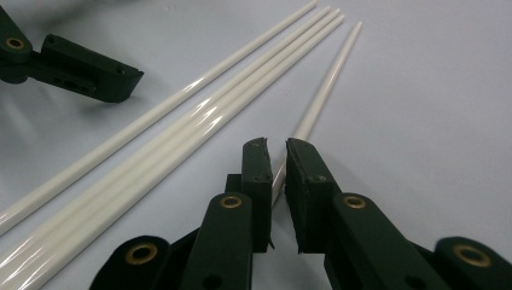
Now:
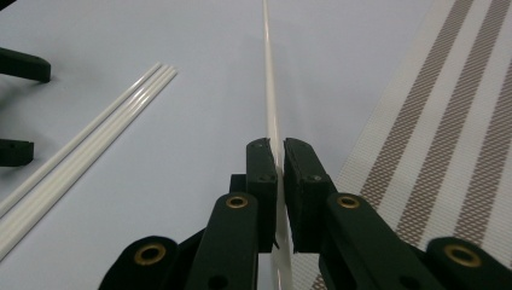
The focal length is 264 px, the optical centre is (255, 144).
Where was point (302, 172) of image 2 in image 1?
on the gripper
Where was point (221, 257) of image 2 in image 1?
on the gripper
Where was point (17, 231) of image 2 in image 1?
[119, 203]
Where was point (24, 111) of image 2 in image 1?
[111, 27]
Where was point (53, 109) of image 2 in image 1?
[155, 32]
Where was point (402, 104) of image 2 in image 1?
out of view
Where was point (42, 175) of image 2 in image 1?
[148, 125]
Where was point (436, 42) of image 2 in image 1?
out of view
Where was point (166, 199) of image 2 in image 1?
hidden
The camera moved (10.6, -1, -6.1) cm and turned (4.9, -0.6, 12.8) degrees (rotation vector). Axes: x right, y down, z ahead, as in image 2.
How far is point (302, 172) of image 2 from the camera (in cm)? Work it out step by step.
Match in image 1: it moves with the camera, so can't triangulate
Estimated depth ≈ 7.8 cm
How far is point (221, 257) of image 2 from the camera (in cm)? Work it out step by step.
Match in image 1: it moves with the camera, so can't triangulate
Estimated depth ≈ 5.2 cm
